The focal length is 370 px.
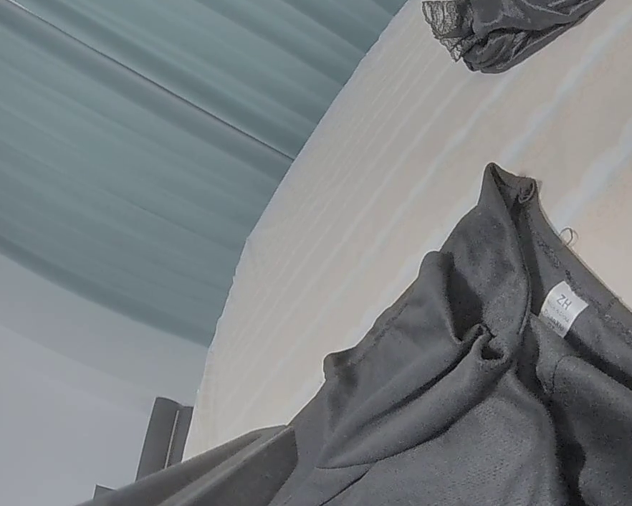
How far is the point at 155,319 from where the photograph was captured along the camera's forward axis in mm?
2612

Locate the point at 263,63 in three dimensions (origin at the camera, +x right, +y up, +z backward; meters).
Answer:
(-0.259, 0.781, -1.524)

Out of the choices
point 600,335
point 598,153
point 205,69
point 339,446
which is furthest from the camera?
point 205,69

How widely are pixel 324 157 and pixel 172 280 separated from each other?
1.81 metres

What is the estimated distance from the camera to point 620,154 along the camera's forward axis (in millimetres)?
127

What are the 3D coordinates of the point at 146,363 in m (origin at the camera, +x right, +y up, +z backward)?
(-1.150, -0.704, -2.482)

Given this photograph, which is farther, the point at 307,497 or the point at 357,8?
the point at 357,8

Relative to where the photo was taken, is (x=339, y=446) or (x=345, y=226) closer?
(x=339, y=446)

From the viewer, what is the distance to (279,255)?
796 millimetres

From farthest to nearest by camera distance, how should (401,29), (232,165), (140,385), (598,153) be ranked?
1. (140,385)
2. (232,165)
3. (401,29)
4. (598,153)

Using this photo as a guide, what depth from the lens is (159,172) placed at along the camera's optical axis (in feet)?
6.23

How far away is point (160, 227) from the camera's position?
2.12 m

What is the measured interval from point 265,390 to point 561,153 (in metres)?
0.46

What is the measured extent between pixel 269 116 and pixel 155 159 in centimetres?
62.2

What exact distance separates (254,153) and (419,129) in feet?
4.96

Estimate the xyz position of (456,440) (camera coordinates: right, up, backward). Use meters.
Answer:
(0.056, -0.084, -0.146)

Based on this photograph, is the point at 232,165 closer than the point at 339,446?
No

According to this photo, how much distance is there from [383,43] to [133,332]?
7.924 ft

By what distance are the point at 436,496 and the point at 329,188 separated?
0.54 metres

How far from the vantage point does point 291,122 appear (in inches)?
66.00

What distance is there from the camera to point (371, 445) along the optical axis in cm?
19.5

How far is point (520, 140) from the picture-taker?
8.02 inches

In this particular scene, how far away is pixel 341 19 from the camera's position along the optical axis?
1367mm
